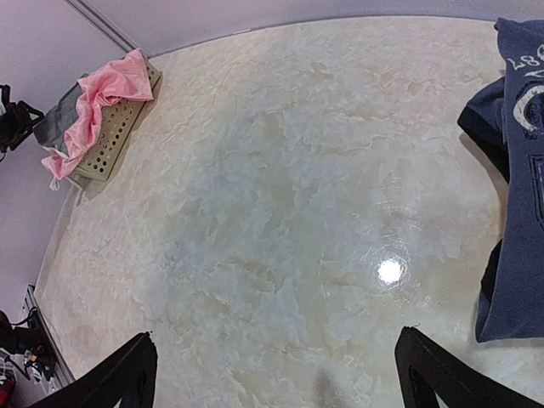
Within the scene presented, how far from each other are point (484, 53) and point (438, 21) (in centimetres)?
8.4

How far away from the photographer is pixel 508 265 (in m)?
0.11

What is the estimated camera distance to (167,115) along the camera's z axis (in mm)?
485

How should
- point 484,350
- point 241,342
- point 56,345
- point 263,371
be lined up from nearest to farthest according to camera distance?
point 484,350 < point 263,371 < point 241,342 < point 56,345

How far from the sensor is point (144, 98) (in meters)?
0.50

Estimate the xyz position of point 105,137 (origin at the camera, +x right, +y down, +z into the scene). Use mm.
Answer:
(-324, -127, 487)

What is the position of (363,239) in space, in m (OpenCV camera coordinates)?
(0.078, 0.032, 0.244)

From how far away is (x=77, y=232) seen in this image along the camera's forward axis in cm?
50.8

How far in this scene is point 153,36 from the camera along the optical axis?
616 millimetres

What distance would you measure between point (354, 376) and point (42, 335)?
64.0cm

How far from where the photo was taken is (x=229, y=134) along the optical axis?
37.8 centimetres

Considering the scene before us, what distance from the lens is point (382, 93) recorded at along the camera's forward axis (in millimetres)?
288

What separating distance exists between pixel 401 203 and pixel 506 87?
0.436ft

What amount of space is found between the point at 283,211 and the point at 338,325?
12.5cm

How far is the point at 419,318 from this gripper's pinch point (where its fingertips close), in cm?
15.8

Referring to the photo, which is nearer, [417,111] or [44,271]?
[417,111]

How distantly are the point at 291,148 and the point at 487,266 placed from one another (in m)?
0.24

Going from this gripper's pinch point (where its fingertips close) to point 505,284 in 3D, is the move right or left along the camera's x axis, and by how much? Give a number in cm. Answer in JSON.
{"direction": "right", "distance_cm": 11.2}

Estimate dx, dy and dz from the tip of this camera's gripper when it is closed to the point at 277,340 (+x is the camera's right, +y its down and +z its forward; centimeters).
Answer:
(0.3, 7.2, 15.1)

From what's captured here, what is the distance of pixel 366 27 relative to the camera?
0.34 metres

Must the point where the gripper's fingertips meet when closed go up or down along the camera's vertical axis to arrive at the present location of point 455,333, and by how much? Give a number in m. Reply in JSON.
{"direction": "down", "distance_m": 0.048}

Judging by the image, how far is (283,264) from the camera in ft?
0.89

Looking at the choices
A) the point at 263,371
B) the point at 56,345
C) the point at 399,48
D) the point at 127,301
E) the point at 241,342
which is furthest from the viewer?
the point at 56,345

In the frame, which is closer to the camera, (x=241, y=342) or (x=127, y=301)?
(x=241, y=342)

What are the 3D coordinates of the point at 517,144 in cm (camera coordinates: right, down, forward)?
(14.0, -3.3, 12.3)

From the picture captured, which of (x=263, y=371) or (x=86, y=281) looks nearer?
(x=263, y=371)

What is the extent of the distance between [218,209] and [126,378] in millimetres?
272
